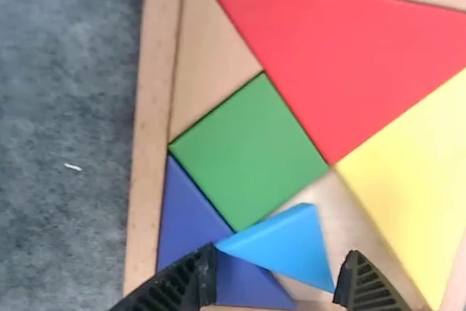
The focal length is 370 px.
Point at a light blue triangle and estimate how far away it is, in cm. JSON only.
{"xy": [287, 249], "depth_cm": 12.1}
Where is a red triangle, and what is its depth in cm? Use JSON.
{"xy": [366, 66], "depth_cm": 11.3}
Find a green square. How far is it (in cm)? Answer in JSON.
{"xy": [245, 152], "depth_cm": 11.4}
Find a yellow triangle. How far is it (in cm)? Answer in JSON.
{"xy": [428, 190], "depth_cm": 12.4}
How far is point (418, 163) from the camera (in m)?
0.121
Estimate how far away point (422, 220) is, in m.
0.126
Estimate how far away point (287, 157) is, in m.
0.116
